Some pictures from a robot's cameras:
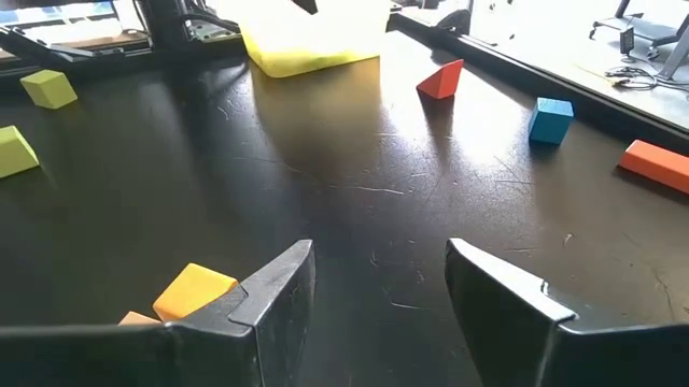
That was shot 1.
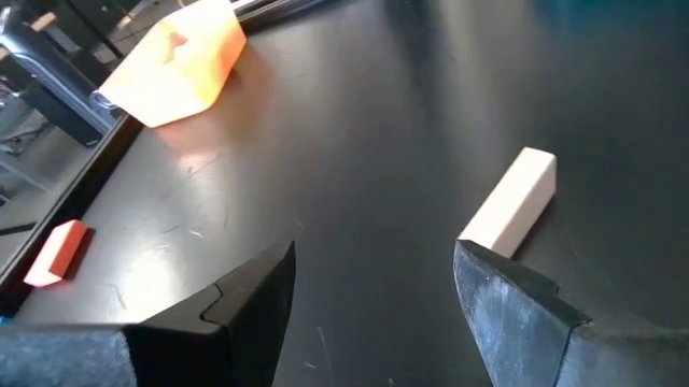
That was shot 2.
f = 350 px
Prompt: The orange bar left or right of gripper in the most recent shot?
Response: Left

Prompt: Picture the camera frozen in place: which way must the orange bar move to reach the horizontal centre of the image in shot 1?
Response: Left

